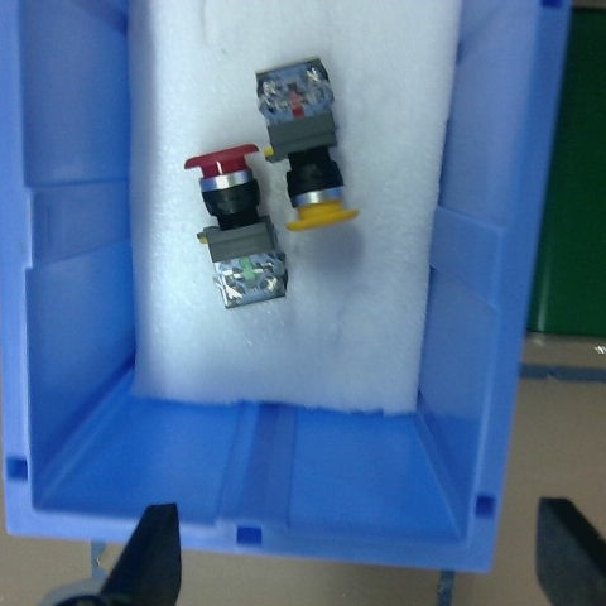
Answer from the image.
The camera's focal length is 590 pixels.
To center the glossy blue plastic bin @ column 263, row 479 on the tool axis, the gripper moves 3.4cm left and 3.7cm down.
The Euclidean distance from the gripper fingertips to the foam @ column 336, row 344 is 17.3cm.
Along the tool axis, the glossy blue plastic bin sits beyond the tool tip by 11.1cm.
